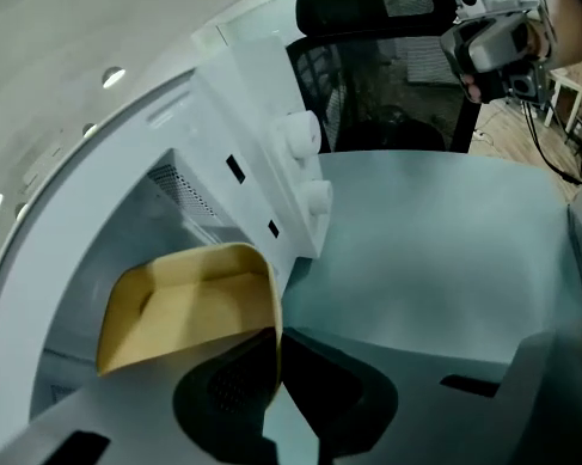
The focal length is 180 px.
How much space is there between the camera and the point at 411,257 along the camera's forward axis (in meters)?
0.228

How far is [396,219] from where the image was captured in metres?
0.270

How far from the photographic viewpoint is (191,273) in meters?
0.144

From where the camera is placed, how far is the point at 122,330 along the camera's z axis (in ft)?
0.401

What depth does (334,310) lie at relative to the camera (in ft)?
0.728

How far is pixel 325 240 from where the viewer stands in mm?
288

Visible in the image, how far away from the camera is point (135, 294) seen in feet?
0.453

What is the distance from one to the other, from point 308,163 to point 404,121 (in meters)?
0.412

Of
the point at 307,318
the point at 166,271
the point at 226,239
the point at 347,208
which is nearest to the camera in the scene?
the point at 166,271

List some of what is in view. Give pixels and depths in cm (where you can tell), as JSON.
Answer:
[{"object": "black chair", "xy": [383, 68]}, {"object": "container", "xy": [190, 307], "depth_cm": 14.1}]

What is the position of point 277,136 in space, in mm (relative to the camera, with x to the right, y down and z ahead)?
(-9, -73, 129)

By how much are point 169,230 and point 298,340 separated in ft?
0.738

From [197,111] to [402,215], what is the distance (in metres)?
0.298

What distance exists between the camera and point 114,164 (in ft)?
0.190

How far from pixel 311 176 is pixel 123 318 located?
0.247 metres

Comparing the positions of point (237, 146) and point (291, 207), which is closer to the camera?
point (237, 146)

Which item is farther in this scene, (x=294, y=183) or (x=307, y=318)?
(x=307, y=318)

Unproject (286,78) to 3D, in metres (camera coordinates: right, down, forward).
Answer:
(-0.002, -0.130, 0.126)
